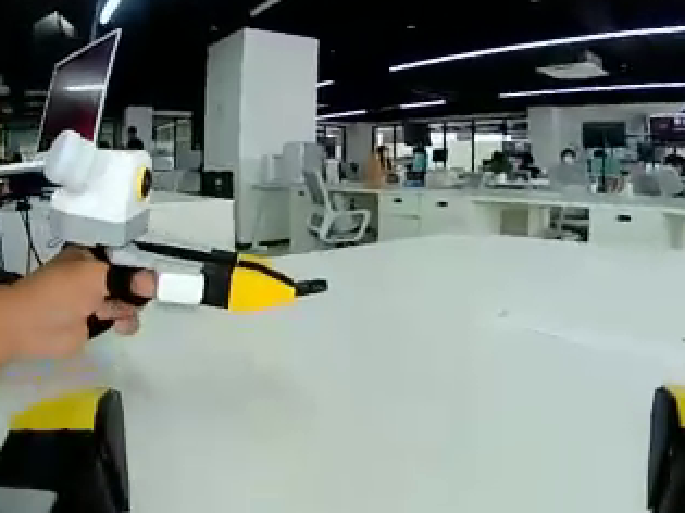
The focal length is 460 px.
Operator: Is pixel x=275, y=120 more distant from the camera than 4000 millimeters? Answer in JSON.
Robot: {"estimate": true}
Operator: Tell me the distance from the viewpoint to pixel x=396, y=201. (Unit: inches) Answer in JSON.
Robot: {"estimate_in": 123.5}
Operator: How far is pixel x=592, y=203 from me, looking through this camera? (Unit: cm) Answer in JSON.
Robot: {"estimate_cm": 208.1}
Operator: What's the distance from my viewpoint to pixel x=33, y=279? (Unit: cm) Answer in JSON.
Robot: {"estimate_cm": 27.9}
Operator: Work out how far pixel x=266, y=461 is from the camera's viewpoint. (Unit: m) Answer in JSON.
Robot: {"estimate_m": 0.240}
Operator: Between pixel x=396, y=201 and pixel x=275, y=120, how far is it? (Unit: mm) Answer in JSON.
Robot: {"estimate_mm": 2299}
